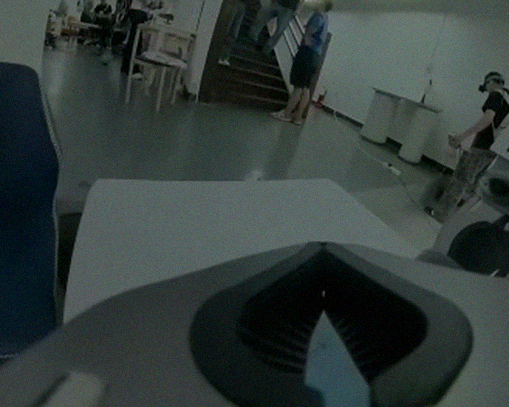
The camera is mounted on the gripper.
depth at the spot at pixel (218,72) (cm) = 263
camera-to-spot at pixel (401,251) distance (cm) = 46
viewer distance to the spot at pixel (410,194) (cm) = 168
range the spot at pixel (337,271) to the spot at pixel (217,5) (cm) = 289
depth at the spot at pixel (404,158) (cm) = 246
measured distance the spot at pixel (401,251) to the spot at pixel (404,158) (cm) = 258
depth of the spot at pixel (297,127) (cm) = 258
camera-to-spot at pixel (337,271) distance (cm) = 10
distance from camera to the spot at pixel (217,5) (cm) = 200
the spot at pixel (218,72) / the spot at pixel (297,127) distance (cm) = 122
